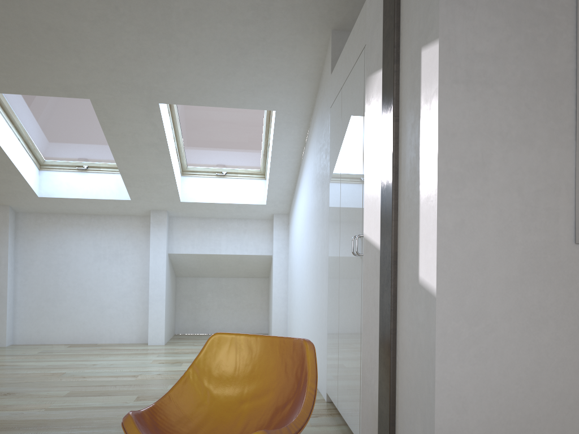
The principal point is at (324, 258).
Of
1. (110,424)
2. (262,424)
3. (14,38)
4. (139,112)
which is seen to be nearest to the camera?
(262,424)

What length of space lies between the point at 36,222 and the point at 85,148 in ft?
4.34

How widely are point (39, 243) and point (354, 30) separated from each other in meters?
5.15

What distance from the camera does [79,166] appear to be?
19.8 feet

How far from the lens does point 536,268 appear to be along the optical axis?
4.41ft

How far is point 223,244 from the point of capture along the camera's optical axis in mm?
6688

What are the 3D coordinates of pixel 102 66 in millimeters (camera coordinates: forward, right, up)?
(4098, -1810, 1566)

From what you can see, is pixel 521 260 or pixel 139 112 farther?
pixel 139 112

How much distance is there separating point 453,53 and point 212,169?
17.3ft

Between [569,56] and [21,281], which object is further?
[21,281]

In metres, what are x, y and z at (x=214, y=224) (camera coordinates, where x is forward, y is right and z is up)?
(6.67, -1.47, 0.45)

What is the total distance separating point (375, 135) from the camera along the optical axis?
1930 mm

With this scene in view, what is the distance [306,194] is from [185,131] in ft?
5.35

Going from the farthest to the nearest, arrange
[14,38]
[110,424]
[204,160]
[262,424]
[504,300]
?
[204,160] → [14,38] → [110,424] → [262,424] → [504,300]

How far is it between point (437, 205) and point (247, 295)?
6.47m

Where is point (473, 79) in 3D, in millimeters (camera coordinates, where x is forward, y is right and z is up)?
(1321, 393, 470)

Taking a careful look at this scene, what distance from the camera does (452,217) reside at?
1.31 meters

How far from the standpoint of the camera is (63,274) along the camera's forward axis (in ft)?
20.9

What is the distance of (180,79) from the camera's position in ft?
14.0

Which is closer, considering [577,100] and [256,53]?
[577,100]

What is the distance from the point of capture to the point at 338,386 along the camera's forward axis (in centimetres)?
333

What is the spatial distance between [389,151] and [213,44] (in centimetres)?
285

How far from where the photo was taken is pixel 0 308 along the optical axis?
20.0 ft
